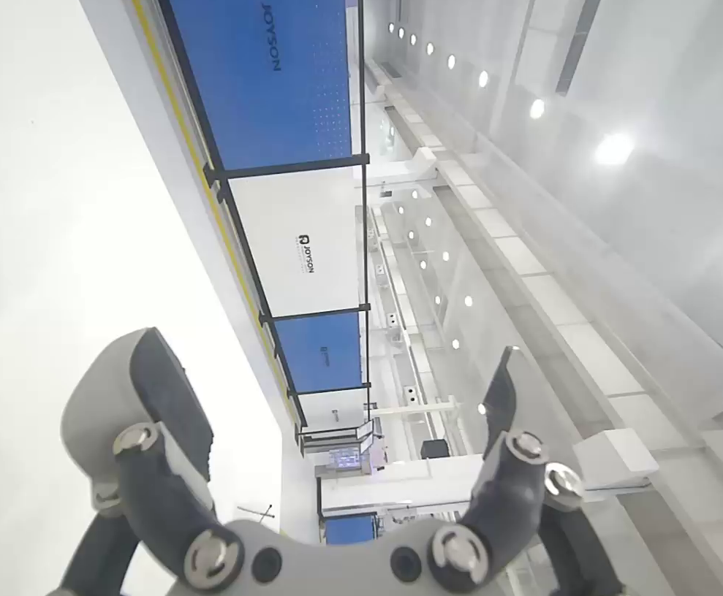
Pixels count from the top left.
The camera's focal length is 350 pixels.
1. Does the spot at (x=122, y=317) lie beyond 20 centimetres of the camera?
Yes.
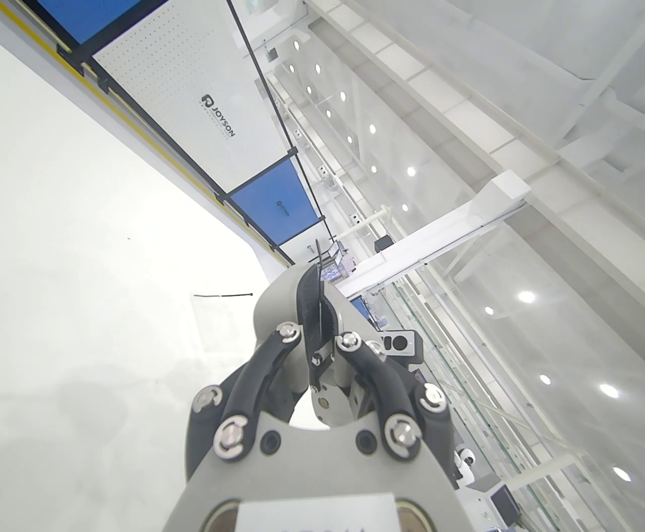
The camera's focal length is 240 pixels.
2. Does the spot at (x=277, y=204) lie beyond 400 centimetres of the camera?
No.
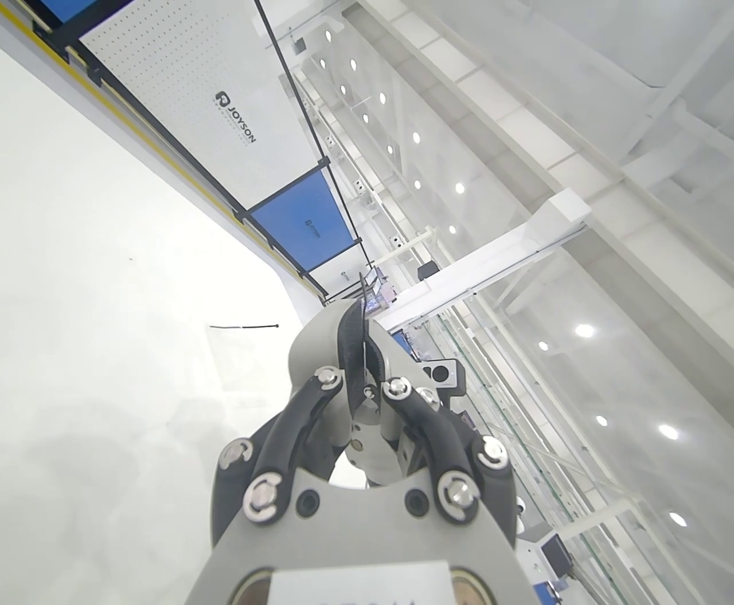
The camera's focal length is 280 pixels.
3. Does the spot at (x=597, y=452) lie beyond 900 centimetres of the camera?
No.
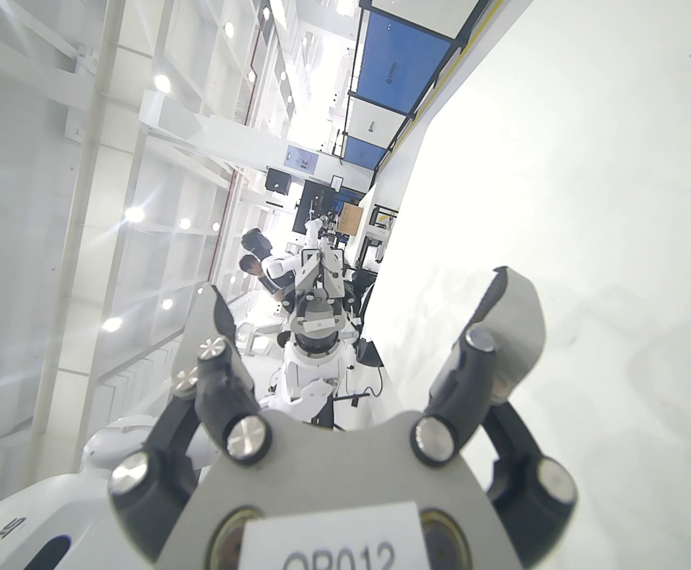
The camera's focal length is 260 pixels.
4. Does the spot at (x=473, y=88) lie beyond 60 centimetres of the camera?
No.
